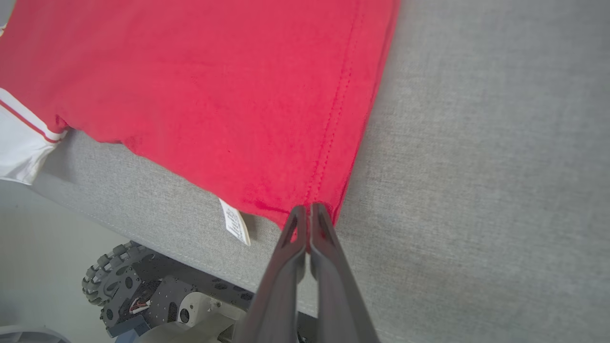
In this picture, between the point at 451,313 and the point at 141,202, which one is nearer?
the point at 451,313

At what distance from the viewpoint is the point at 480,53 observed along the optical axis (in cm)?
10.2

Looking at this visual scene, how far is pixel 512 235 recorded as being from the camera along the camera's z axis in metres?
0.09

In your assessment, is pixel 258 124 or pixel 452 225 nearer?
pixel 452 225

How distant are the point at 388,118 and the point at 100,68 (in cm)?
20.9

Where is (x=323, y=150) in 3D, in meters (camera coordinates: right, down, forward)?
(0.010, -0.021, 0.123)

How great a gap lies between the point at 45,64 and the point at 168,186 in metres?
0.17

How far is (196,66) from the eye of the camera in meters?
0.15

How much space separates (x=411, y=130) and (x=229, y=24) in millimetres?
119

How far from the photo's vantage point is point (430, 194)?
0.348 ft

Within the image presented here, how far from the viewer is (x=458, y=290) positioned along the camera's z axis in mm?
100

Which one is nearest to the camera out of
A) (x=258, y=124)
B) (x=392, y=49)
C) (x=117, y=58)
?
(x=392, y=49)

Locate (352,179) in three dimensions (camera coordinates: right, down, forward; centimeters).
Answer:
(2.4, -0.6, 12.1)

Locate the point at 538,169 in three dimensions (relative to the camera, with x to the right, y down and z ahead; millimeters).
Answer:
(96, -9, 93)

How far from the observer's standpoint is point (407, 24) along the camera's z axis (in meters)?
0.11

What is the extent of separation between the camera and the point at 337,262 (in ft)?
0.23

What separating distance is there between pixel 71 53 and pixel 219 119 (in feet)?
0.51

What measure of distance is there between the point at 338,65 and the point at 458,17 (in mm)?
58

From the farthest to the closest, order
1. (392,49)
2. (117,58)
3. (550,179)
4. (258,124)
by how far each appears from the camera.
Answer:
(117,58) → (258,124) → (392,49) → (550,179)

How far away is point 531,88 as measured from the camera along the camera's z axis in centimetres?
9.5

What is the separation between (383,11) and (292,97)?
0.195 feet

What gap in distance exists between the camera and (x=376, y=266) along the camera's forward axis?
113mm

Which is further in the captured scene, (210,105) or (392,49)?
(210,105)
